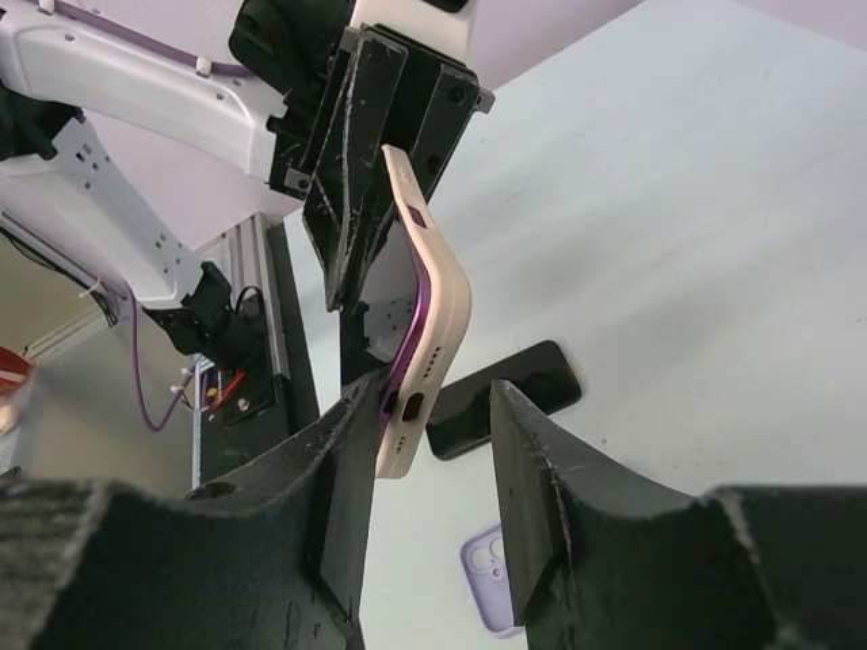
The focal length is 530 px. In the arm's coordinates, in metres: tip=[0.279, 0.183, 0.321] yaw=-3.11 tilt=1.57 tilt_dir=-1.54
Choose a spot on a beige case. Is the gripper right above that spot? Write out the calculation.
Beige case: at (447, 324)
Going straight down, the gripper lands at: (437, 391)
Gap right in the picture ≈ 0.007 m
Gap up in the picture ≈ 0.014 m
Picture right, in the arm's axes = (cos(yaw), sin(yaw)) = (cos(-3.11), sin(-3.11)) = (-1.000, -0.032)
Picture up, in the arm's axes = (-sin(yaw), cos(yaw)) = (0.032, -1.000)
Move = gap right × picture right + gap up × picture up = 0.007 × (-1.000, -0.032) + 0.014 × (0.032, -1.000) = (-0.007, -0.014) m
Target = tip + move = (0.279, 0.183) + (-0.007, -0.014) = (0.272, 0.169) m
Distance to move = √((-0.007)² + (-0.014)²) = 0.016 m
Lined up (within 0.02 m)? 0.016 < 0.02, so yes
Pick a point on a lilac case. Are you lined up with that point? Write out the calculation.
Lilac case: at (482, 558)
Going straight down, the gripper lands at: (437, 391)
Gap right in the picture ≈ -0.084 m (as if seen from straight overhead; perspective puts the point's pixel right of the landing spot)
Gap up in the picture ≈ 0.042 m (as if seen from straight overhead; perspective puts the point's pixel below the landing spot)
Picture right, in the arm's axes = (cos(yaw), sin(yaw)) = (cos(-3.11), sin(-3.11)) = (-1.000, -0.032)
Picture up, in the arm's axes = (-sin(yaw), cos(yaw)) = (0.032, -1.000)
Move = gap right × picture right + gap up × picture up = -0.084 × (-1.000, -0.032) + 0.042 × (0.032, -1.000) = (0.085, -0.039) m
Target = tip + move = (0.279, 0.183) + (0.085, -0.039) = (0.364, 0.144) m
Distance to move = √(0.085² + (-0.039)²) = 0.094 m
Lined up (within 0.02 m)? 0.094 ≥ 0.02, so no
